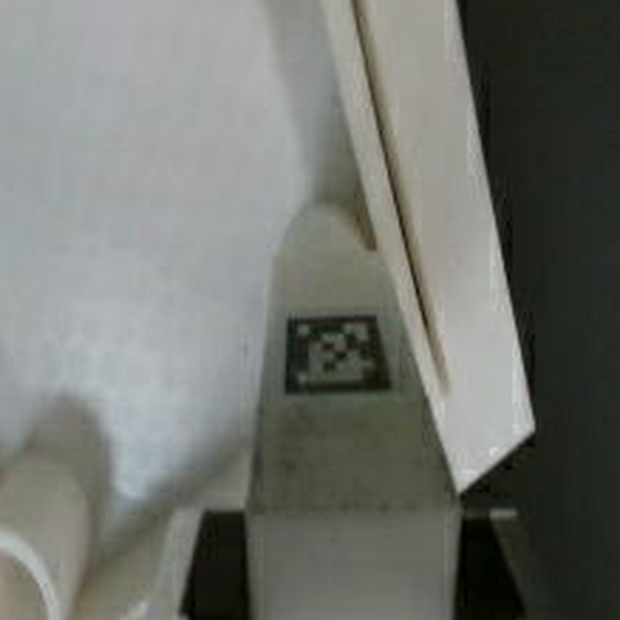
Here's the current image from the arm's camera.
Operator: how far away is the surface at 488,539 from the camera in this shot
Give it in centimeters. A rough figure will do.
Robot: 8 cm
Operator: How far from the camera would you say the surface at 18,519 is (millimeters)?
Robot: 146 mm
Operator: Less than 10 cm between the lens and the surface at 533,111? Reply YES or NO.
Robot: NO
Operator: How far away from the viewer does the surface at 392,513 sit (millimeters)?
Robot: 63 mm
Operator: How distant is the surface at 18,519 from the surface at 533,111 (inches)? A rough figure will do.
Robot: 7 in
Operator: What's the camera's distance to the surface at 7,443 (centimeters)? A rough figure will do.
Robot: 16 cm
